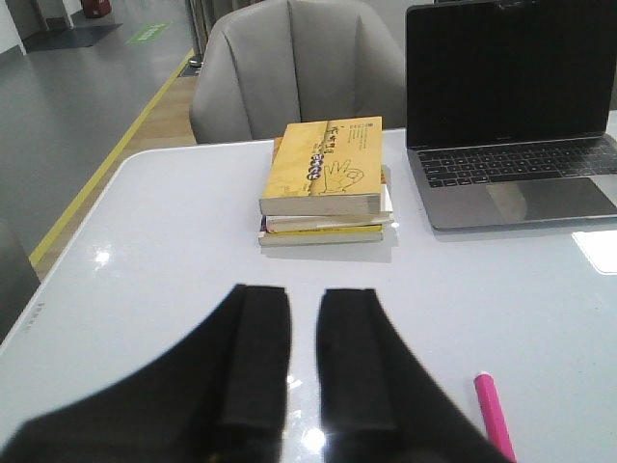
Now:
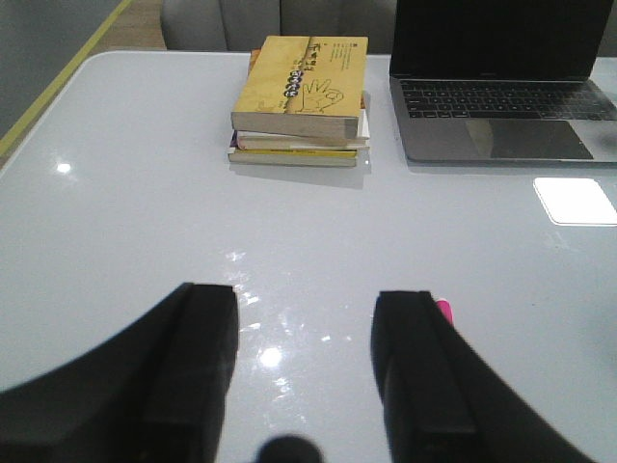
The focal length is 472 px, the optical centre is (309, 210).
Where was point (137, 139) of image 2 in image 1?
[173, 231]
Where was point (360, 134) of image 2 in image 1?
[383, 209]
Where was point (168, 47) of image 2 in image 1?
[197, 141]
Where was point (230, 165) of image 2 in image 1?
[261, 249]
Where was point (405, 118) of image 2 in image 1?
[426, 188]
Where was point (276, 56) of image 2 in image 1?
[297, 142]
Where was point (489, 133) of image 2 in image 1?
[511, 196]
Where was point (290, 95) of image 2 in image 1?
[313, 177]
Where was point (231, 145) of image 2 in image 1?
[261, 229]
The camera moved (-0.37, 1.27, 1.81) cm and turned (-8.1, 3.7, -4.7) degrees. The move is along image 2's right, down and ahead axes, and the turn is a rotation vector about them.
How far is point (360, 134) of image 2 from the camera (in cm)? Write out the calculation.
Same point in image 1: (383, 209)
Lens distortion: small
Corrected for the turn = (383, 209) rotated by (8.1, -3.7, 4.7) degrees = (355, 147)
Disparity in y = 147 − 134 = 13 px
Pixels from centre = 147 − 210 = -63 px
Depth = (focal length × move down − pixels from centre × move ahead) / disparity = (472 × 1.27 − (-63) × 1.81) / 13 = (599.44 − (-114.03)) / 13 = 713.47 / 13 = 54.9 cm
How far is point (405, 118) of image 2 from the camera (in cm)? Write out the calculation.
Same point in image 1: (426, 188)
Lens distortion: small
Corrected for the turn = (426, 188) rotated by (8.1, -3.7, 4.7) degrees = (400, 130)
Disparity in y = 130 − 118 = 12 px
Pixels from centre = 130 − 210 = -80 px
Depth = (focal length × move down − pixels from centre × move ahead) / disparity = (472 × 1.27 − (-80) × 1.81) / 12 = (599.44 − (-144.8)) / 12 = 744.24 / 12 = 62.0 cm
